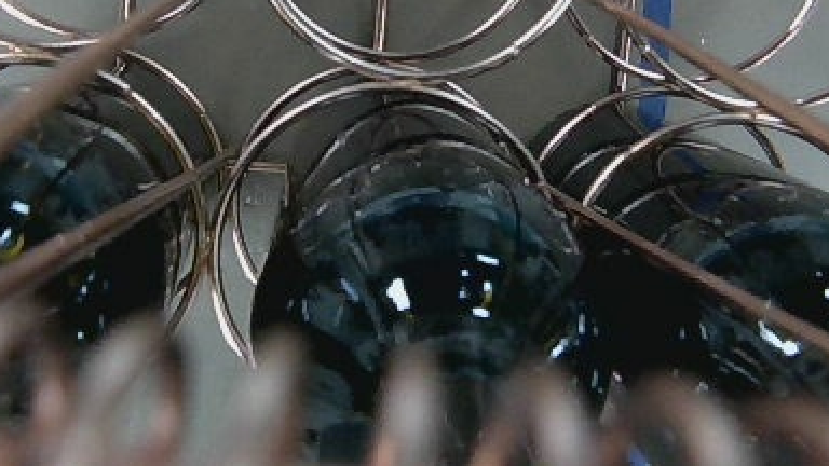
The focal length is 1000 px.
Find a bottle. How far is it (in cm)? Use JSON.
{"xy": [419, 236], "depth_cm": 18.9}
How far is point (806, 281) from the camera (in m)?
0.197
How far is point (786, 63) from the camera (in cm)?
36.0
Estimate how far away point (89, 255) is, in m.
0.207
